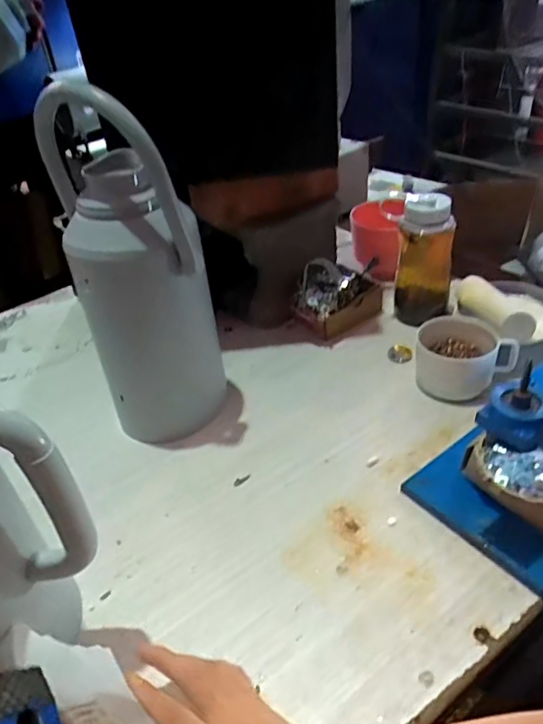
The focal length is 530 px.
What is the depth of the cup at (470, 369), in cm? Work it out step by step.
Endpoints: (415, 359), (517, 359)
Physical size ≈ 14.3 cm
Size in pixels = 517 − 415 = 102 px
Depth = focal length × physical size ÷ size in pixels = 530 × 14.3 ÷ 102 = 74.3 cm
